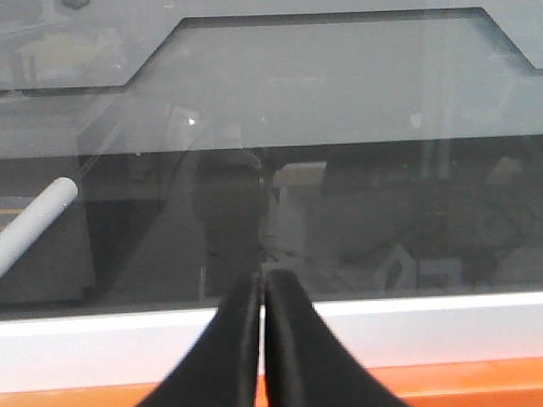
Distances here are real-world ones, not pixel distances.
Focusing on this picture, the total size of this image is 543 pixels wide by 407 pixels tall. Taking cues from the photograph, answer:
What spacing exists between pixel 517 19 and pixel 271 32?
16.11 inches

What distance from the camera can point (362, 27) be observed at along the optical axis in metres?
0.872

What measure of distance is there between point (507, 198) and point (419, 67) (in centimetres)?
30.7

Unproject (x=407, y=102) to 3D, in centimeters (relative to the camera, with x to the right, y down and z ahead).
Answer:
(24.1, -18.0, 93.2)

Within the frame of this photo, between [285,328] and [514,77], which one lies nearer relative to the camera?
[285,328]

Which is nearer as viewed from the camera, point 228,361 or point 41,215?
point 228,361

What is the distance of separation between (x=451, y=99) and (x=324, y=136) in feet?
0.763

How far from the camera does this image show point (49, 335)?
0.260 meters

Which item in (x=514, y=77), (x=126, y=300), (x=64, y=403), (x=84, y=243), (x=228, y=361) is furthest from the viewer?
(x=514, y=77)

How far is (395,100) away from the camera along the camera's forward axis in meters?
0.930

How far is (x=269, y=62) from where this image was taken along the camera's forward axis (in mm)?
888

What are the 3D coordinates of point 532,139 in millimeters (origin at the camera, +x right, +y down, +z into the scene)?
(463, -113, 945)

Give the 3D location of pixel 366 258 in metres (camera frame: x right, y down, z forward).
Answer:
(0.101, 0.059, 0.568)

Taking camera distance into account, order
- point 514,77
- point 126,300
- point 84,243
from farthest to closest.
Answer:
point 514,77 → point 84,243 → point 126,300

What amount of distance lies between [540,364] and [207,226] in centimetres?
43.2

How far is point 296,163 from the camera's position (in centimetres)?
86.8

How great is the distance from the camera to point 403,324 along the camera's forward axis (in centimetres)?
27.2

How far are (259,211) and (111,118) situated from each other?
37.9 centimetres

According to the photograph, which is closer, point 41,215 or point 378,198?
point 41,215

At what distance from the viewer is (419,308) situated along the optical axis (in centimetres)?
27.0

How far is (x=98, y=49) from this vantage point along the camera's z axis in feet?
2.781

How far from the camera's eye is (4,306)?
1.634ft

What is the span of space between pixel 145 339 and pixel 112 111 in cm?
71.4
